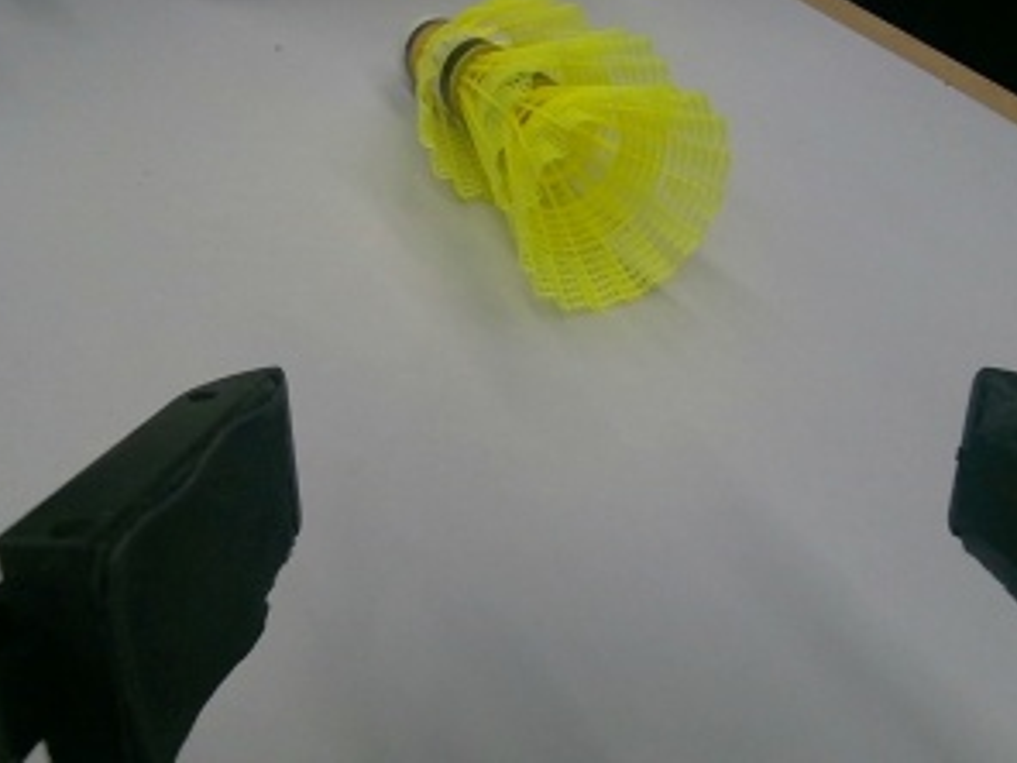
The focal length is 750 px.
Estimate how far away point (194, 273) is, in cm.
19.2
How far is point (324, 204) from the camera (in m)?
0.22
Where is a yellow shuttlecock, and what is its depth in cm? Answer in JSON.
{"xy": [561, 128], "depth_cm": 19.4}
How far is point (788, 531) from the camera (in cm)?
17.3
